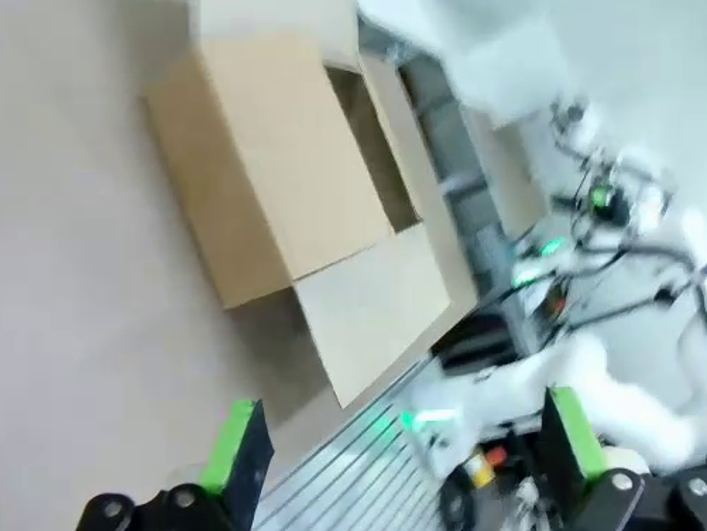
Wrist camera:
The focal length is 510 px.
Looking through the camera, pixel column 218, row 307 is about 50.2 centimetres away.
The distance from the camera to pixel column 304, row 230 is 47.1 centimetres.
The distance from the camera to the box located at column 270, row 171 is 45.9 centimetres.
The camera depth at pixel column 129, row 372 is 39.4 centimetres.
Comparing pixel column 271, row 168 with pixel column 162, row 34, the object at greater depth is pixel column 162, row 34.
The estimated depth of pixel column 181, row 434 from the camera is 41.7 centimetres.
